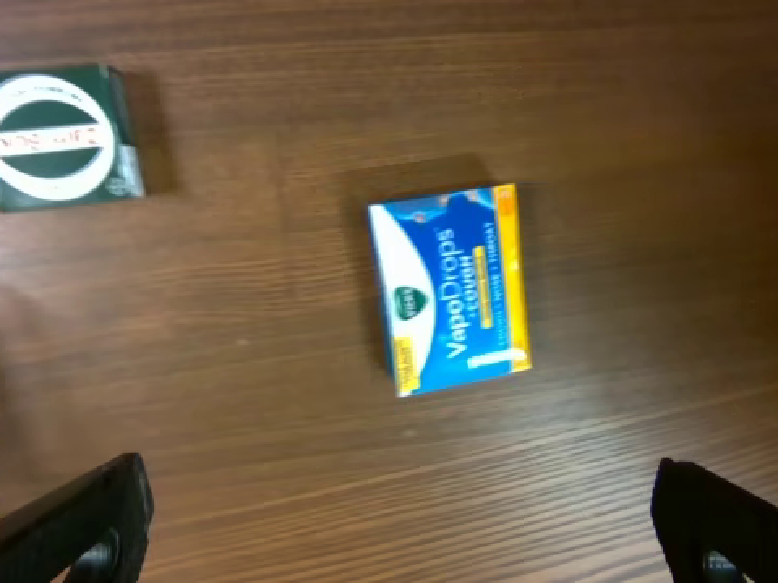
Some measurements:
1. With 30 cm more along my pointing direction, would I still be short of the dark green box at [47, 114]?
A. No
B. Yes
A
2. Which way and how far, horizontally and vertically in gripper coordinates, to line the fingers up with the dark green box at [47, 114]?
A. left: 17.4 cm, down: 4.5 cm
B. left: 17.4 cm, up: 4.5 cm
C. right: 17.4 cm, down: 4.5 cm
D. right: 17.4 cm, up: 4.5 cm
B
